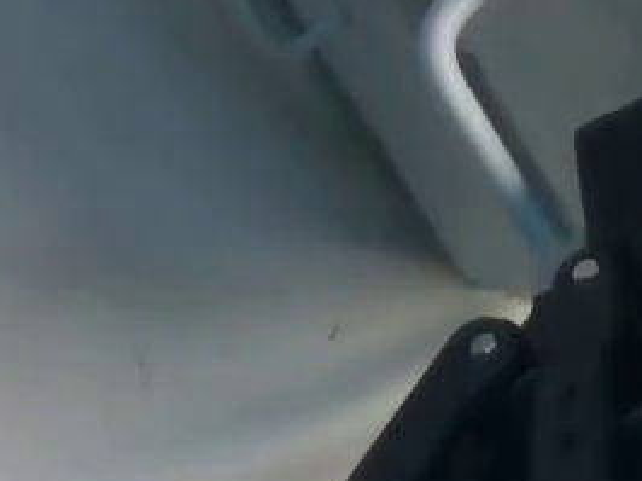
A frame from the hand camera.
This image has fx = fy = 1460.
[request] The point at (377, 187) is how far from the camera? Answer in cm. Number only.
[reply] 56.7
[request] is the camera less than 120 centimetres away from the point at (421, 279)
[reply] Yes.
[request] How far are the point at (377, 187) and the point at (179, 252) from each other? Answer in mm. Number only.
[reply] 83
